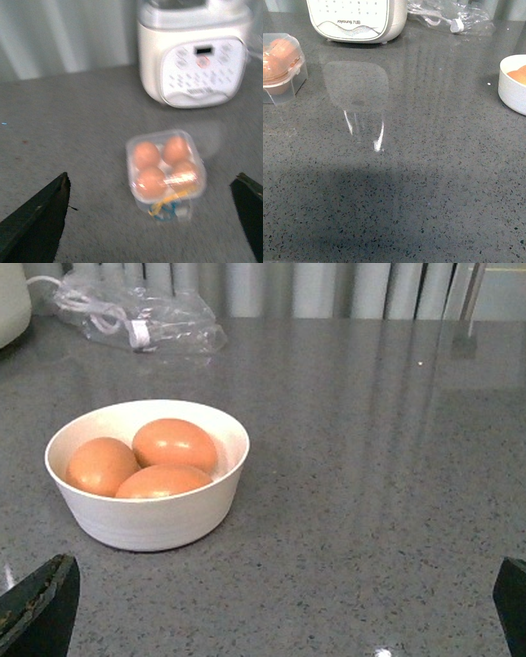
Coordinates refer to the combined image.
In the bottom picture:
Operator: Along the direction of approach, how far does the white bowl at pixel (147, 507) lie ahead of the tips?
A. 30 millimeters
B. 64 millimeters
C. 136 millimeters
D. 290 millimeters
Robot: C
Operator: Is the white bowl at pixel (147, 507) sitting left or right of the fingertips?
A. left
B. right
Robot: A
